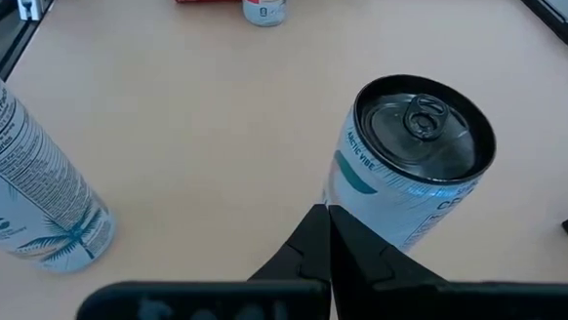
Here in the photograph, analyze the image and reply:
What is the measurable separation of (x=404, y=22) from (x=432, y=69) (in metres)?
0.111

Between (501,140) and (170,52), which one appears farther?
(170,52)

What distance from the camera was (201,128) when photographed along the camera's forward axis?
0.327 meters

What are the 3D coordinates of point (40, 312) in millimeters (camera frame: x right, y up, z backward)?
(-163, -102, -217)

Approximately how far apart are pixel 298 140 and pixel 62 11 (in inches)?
15.31

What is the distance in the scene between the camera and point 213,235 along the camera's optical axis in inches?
10.11

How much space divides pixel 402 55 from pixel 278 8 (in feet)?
0.586

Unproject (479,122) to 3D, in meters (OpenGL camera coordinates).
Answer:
(0.078, 0.015, -0.122)

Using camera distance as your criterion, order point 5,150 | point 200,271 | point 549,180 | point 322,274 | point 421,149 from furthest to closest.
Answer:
point 549,180
point 200,271
point 5,150
point 421,149
point 322,274

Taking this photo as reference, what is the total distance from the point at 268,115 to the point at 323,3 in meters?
0.259

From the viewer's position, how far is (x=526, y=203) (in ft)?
0.947

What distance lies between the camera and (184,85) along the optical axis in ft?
1.203

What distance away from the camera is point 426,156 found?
4.45 inches

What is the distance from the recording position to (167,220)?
26.3 cm

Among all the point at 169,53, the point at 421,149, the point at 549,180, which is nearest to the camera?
the point at 421,149

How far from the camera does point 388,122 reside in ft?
0.402

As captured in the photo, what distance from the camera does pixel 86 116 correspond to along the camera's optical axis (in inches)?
13.01

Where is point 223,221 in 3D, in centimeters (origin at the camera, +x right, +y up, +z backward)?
(-4.9, -5.2, -26.4)

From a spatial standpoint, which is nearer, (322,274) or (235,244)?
(322,274)

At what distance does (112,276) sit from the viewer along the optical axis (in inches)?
9.16

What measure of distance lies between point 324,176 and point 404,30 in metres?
0.295

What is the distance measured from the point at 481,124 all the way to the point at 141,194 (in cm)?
25.8

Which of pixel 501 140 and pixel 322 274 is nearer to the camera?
pixel 322 274
